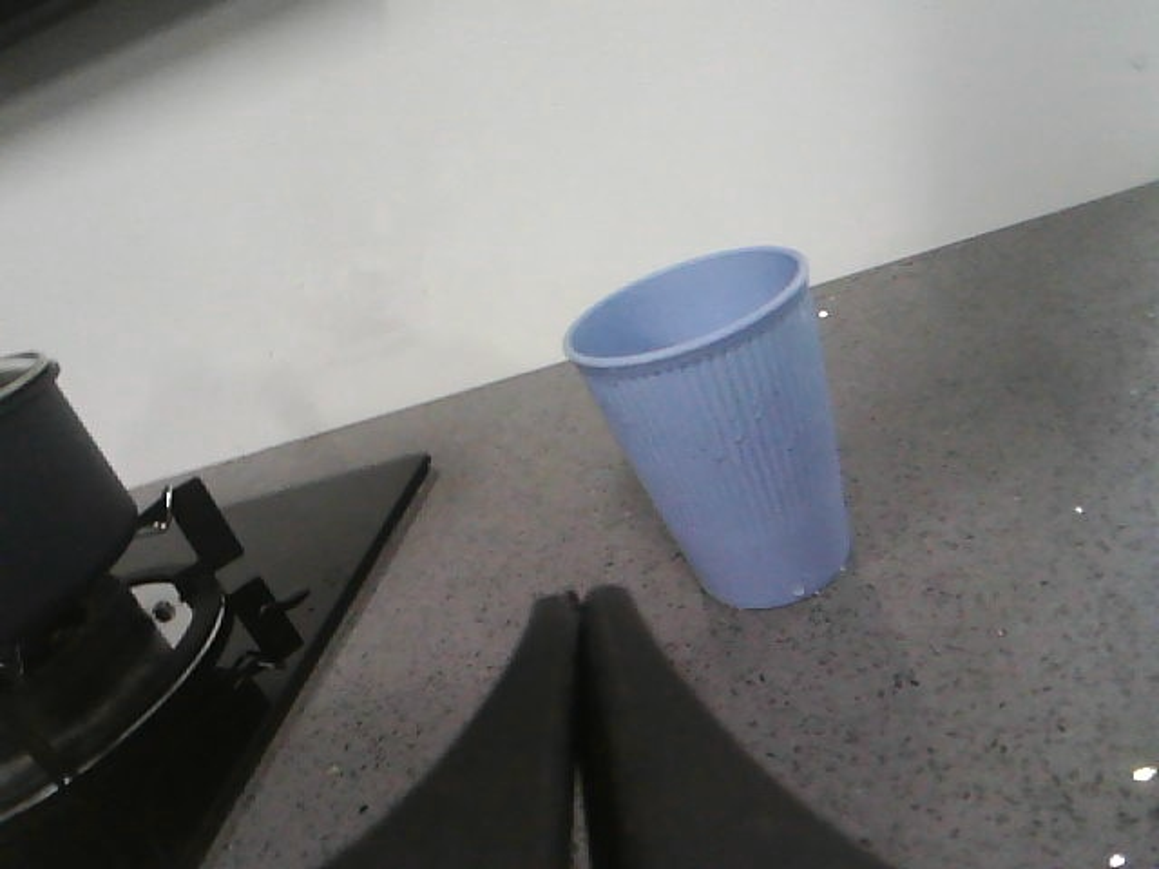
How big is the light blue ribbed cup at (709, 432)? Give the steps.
Actual span ≈ 12.2 cm
Opposite edges: (678, 265), (741, 605)
Span in the image = √((741 - 678)² + (605 - 265)²) = 346 px
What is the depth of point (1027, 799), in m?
0.212
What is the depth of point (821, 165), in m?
0.534
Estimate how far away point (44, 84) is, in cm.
57.3
